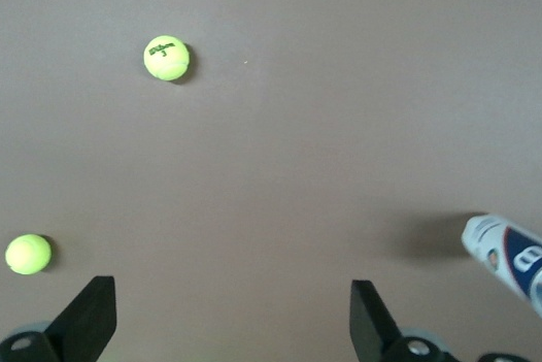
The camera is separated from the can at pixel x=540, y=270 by 43.5 cm.
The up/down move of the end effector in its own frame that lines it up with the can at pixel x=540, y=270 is 9.3 cm down.
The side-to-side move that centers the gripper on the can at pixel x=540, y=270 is 31.9 cm to the right.
